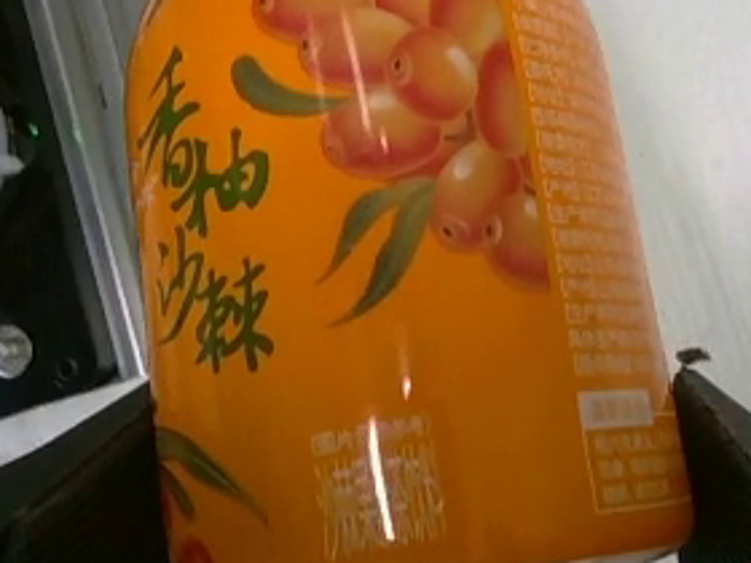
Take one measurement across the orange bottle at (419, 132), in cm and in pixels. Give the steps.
True size: about 5.8 cm
Edges: (131, 183), (607, 100)
Size in the image = sqrt((607 - 131)^2 + (183 - 100)^2) = 483 px
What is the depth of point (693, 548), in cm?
12.6
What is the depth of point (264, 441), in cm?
10.4
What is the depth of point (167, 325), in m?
0.12
